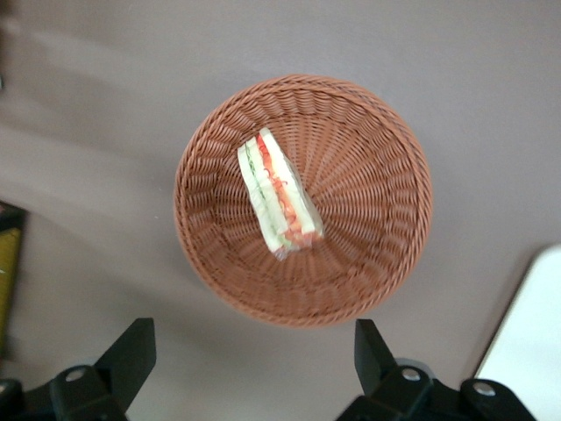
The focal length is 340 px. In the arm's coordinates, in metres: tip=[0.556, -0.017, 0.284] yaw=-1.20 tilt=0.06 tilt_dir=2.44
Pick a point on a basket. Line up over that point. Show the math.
Basket: at (377, 175)
Spot straight below the gripper: (278, 237)
Error right in the image ≈ 0.116 m
Error up in the image ≈ 0.047 m
Image right, in the arm's axes = (cos(yaw), sin(yaw)) = (cos(-1.20), sin(-1.20)) = (0.362, -0.932)
Image up, in the arm's axes = (-sin(yaw), cos(yaw)) = (0.932, 0.362)
Move = error right * image right + error up * image up = 0.116 * (0.362, -0.932) + 0.047 * (0.932, 0.362) = (0.086, -0.091) m
New position = tip + move = (0.556, -0.017) + (0.086, -0.091) = (0.642, -0.108) m
Distance to move = sqrt(0.086^2 + (-0.091)^2) = 0.125 m
Lined up already (within 0.02 m)? 0.125 >= 0.02, so no
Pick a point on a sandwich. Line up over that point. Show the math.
Sandwich: at (278, 194)
Spot straight below the gripper: (278, 237)
Error right in the image ≈ -0.001 m
Error up in the image ≈ 0.037 m
Image right, in the arm's axes = (cos(yaw), sin(yaw)) = (cos(-1.20), sin(-1.20)) = (0.362, -0.932)
Image up, in the arm's axes = (-sin(yaw), cos(yaw)) = (0.932, 0.362)
Move = error right * image right + error up * image up = -0.001 * (0.362, -0.932) + 0.037 * (0.932, 0.362) = (0.034, 0.014) m
New position = tip + move = (0.556, -0.017) + (0.034, 0.014) = (0.590, -0.003) m
Distance to move = sqrt(0.034^2 + 0.014^2) = 0.037 m
Lined up already (within 0.02 m)? 0.037 >= 0.02, so no
